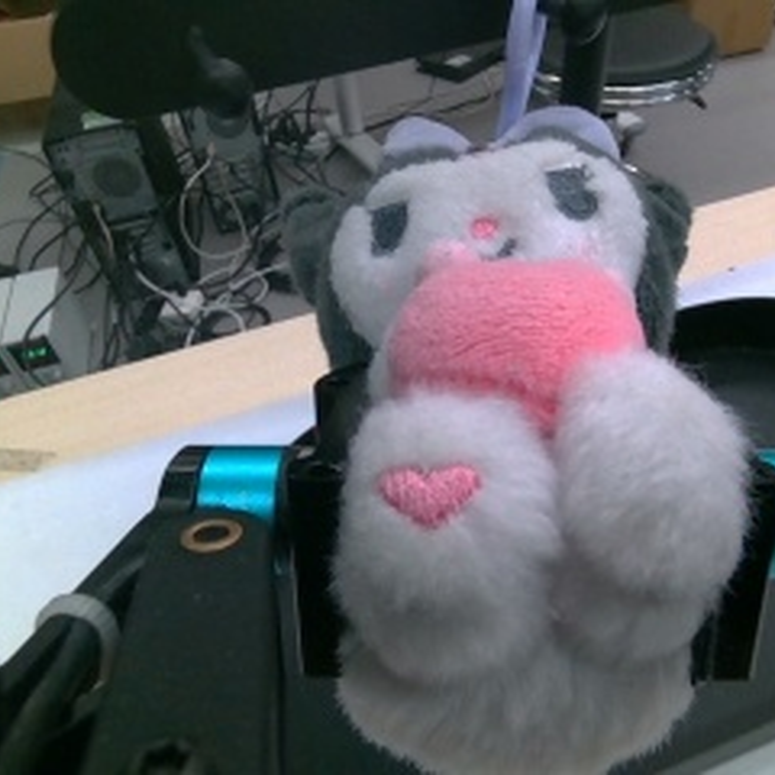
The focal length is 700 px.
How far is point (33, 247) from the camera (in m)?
1.646
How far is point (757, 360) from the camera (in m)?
0.315
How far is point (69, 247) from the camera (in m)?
1.622
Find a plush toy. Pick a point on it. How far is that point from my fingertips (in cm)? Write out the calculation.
Where the fingertips would meet: at (496, 433), depth: about 11.4 cm
Plush toy: at (547, 508), depth: about 6.1 cm
Ahead = object depth - fingertip depth = 6.1 - 11.4 = -5.3 cm
Right of the fingertips: about 0.0 cm
Down from the fingertips: about 0.3 cm
Total distance = sqrt(ahead^2 + right^2 + down^2) = sqrt((-5.3)^2 + 0.0^2 + 0.3^2) = 5.3 cm
